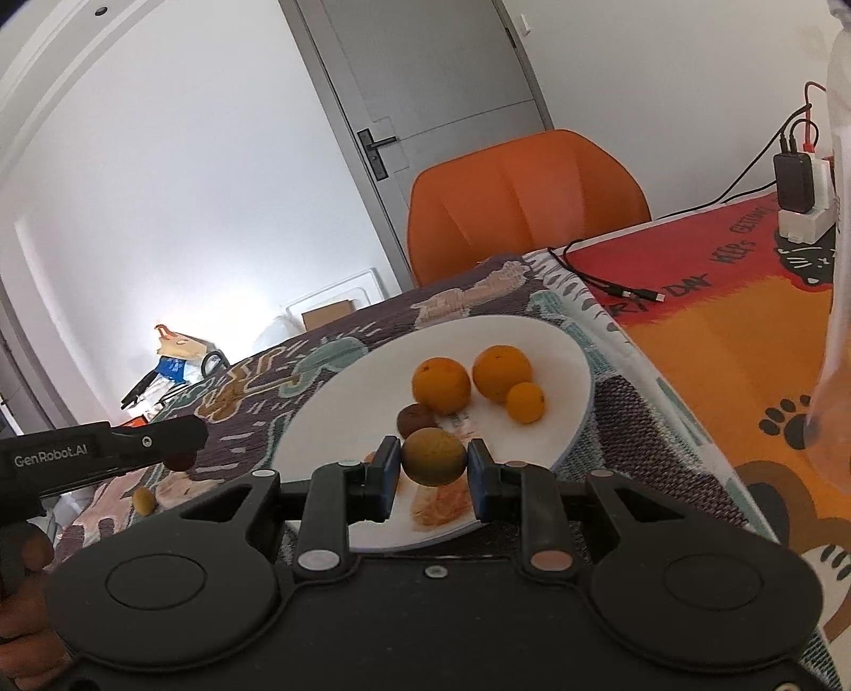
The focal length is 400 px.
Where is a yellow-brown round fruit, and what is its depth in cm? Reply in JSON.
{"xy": [432, 454], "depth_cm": 12.1}
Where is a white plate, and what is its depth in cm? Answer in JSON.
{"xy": [347, 418], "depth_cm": 28.6}
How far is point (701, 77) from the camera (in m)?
0.54
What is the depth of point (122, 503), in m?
0.32
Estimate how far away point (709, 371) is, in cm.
22.0
